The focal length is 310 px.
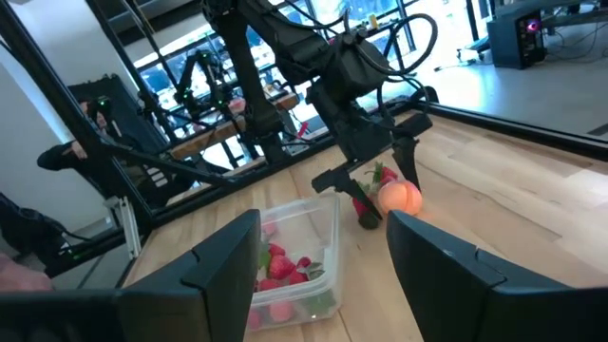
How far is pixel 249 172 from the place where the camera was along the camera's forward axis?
790mm

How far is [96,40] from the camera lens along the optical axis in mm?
3360

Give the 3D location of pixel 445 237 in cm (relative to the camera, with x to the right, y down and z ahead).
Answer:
(3.8, 1.8, 8.2)

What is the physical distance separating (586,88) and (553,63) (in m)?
0.887

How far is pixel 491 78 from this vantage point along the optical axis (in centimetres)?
347.9

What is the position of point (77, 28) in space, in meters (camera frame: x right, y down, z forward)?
(-2.428, -1.533, 3.289)

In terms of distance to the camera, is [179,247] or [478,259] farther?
[179,247]

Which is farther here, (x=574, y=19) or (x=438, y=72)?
(x=438, y=72)

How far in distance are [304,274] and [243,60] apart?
0.451m

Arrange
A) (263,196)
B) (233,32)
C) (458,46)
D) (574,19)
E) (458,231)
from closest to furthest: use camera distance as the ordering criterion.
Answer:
(458,231), (233,32), (263,196), (574,19), (458,46)

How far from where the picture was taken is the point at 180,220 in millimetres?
764

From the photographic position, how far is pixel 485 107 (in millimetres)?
2894

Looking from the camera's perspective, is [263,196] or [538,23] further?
[538,23]

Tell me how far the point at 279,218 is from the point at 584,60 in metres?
3.867

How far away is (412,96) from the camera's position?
80.4 centimetres

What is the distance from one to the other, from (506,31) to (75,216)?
5341mm

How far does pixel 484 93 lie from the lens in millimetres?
3185

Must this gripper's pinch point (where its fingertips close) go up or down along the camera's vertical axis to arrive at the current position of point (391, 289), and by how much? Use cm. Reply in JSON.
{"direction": "down", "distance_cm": 11.4}

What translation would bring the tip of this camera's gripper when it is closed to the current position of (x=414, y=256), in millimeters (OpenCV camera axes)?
(21, 6, -23)

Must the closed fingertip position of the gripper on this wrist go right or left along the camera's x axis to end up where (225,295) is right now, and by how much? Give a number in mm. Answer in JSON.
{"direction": "left", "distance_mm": 28}

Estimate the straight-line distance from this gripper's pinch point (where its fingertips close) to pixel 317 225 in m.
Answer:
0.348

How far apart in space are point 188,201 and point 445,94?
356.2 cm

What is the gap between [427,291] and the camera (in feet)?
0.262

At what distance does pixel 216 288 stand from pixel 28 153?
4.363m

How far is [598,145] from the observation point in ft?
1.256

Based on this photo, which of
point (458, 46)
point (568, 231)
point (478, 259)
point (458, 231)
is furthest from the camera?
point (458, 46)

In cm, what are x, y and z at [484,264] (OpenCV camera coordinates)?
(3.9, 2.0, 6.6)
